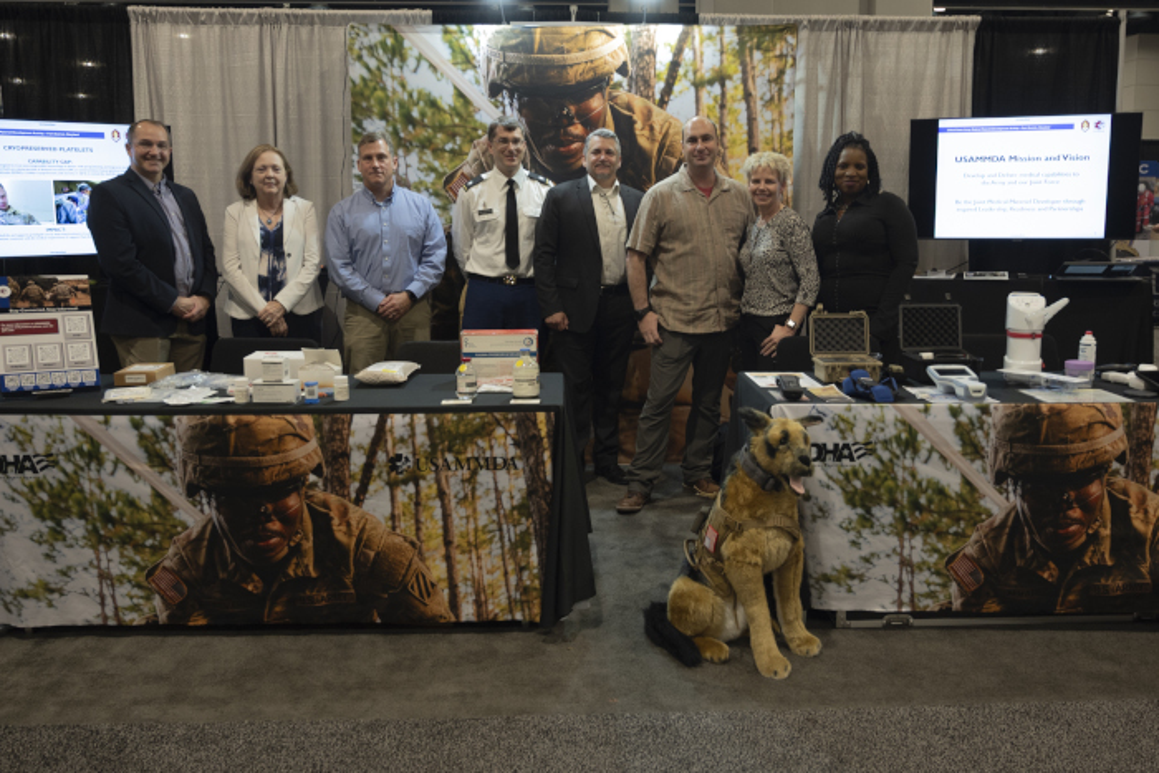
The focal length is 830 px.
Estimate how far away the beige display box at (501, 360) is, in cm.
277.9
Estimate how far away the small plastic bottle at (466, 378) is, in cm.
259.0
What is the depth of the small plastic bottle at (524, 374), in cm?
252.3
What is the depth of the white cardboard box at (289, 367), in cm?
252.1
